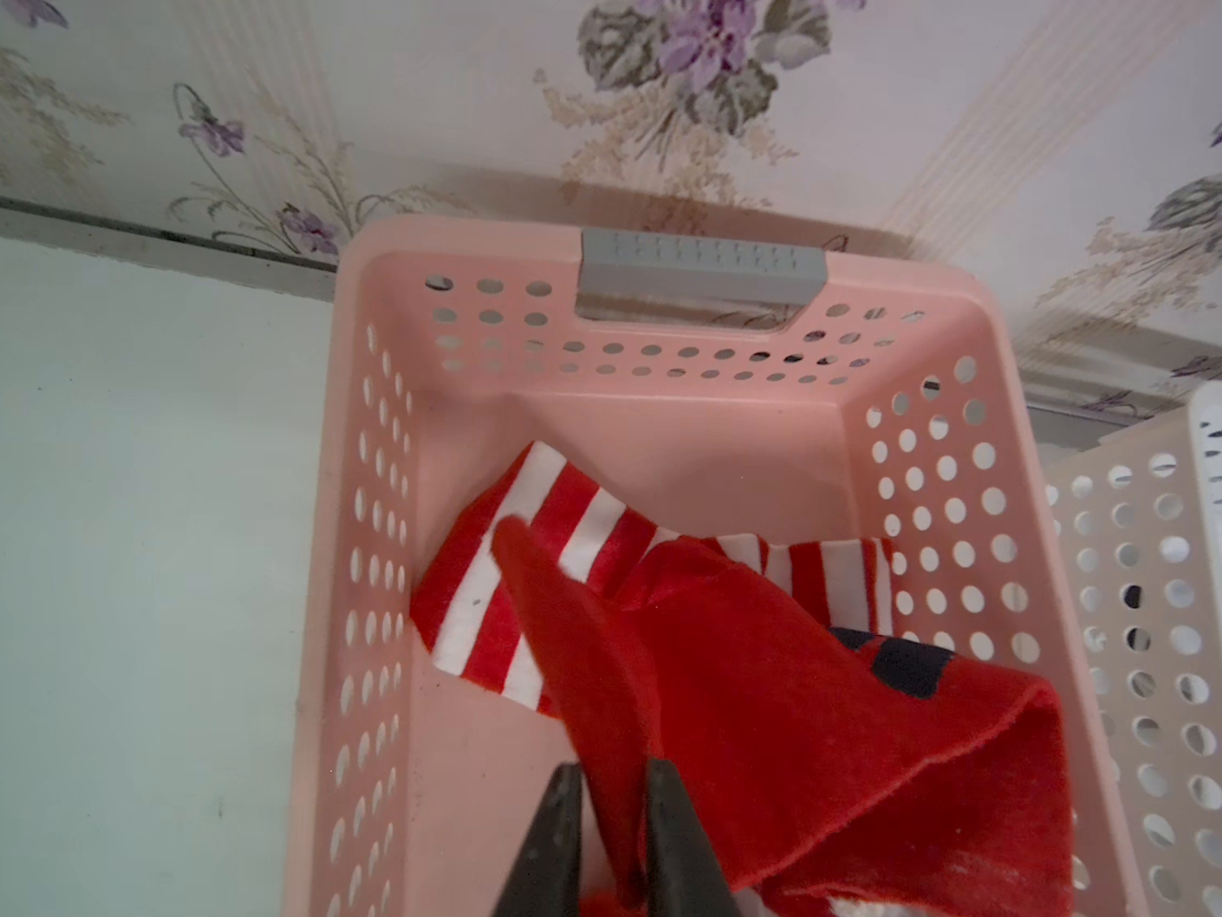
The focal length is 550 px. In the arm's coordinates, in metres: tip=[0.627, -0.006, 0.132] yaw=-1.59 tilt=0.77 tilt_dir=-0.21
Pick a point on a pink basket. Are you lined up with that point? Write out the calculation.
Pink basket: pixel (354, 506)
Going straight down, the gripper lands at: (618, 789)
Error right in the image ≈ -0.061 m
Error up in the image ≈ 0.055 m
Image right, in the arm's axes = (cos(yaw), sin(yaw)) = (cos(-1.59), sin(-1.59)) = (-0.019, -1.000)
Image up, in the arm's axes = (-sin(yaw), cos(yaw)) = (1.000, -0.019)
Move = error right × image right + error up × image up = -0.061 × (-0.019, -1.000) + 0.055 × (1.000, -0.019) = (0.056, 0.060) m
New position = tip + move = (0.627, -0.006) + (0.056, 0.060) = (0.683, 0.054) m
Length of the move = √(0.056² + 0.060²) = 0.082 m
Lined up (within 0.02 m)? 0.082 ≥ 0.02, so no
